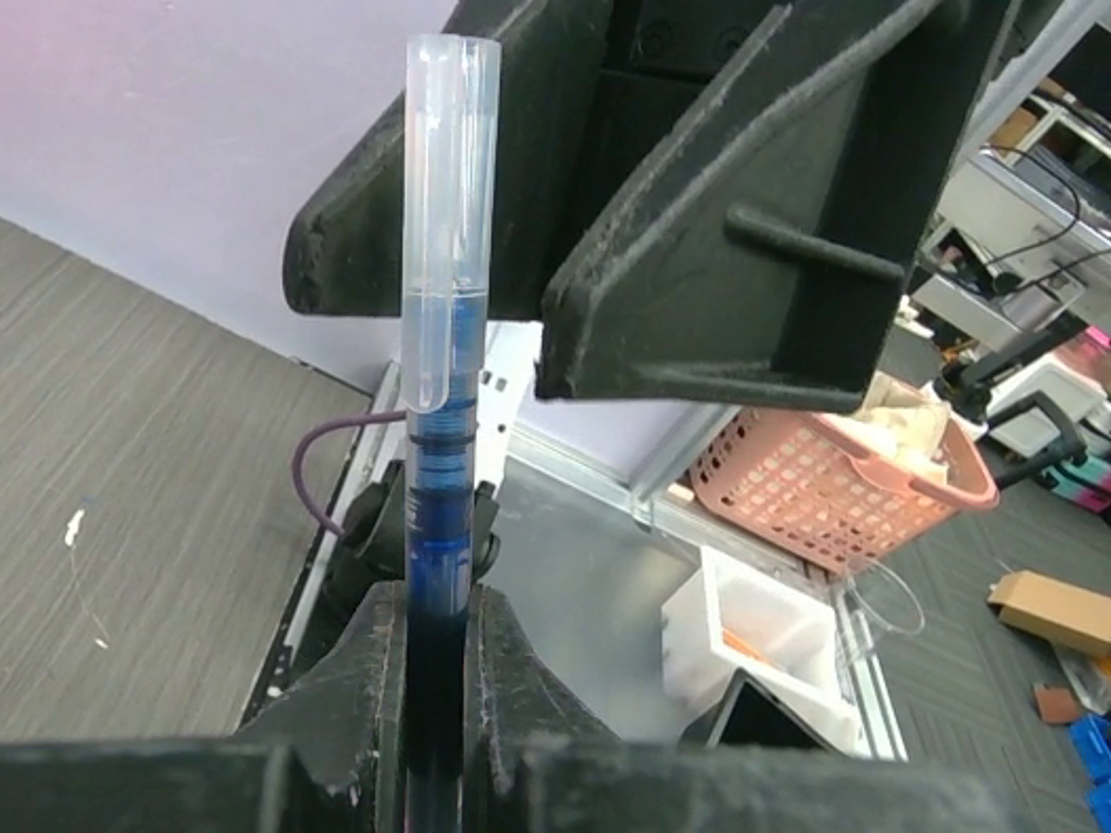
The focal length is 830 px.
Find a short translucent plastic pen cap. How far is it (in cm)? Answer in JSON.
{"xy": [452, 68], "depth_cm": 9.2}
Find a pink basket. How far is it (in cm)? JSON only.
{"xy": [785, 475], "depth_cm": 84.7}
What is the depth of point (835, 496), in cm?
85.2
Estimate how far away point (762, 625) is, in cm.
74.0
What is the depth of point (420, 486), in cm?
11.4
